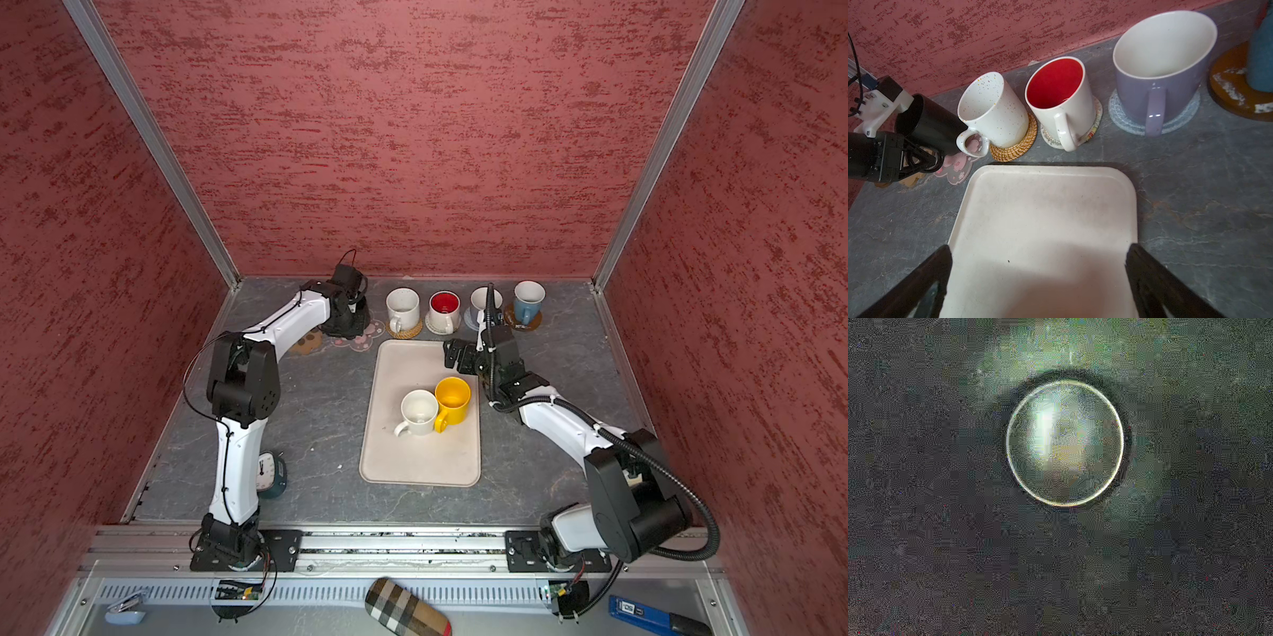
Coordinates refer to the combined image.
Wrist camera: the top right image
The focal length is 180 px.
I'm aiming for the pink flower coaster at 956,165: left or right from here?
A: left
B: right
A
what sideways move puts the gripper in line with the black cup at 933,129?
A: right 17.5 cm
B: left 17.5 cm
B
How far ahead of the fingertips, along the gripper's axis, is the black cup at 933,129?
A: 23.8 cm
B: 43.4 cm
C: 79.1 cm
A
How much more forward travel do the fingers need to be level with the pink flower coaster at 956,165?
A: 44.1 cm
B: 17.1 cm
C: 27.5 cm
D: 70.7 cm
C
